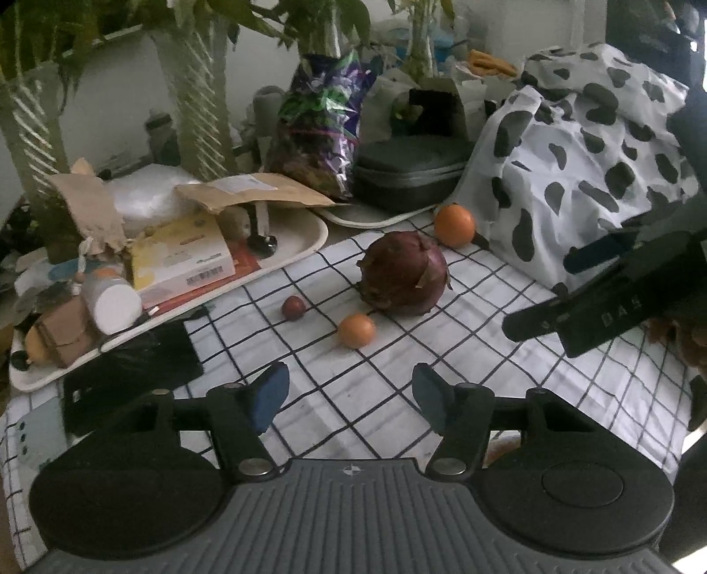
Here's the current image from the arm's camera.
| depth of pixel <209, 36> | 269 millimeters |
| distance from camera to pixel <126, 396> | 218 millimeters |
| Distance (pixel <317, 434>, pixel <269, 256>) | 215 millimeters |
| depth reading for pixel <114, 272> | 271 millimeters |
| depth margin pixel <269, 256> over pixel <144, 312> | 85 millimeters |
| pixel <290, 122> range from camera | 382 millimeters |
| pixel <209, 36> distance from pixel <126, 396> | 392 millimeters |
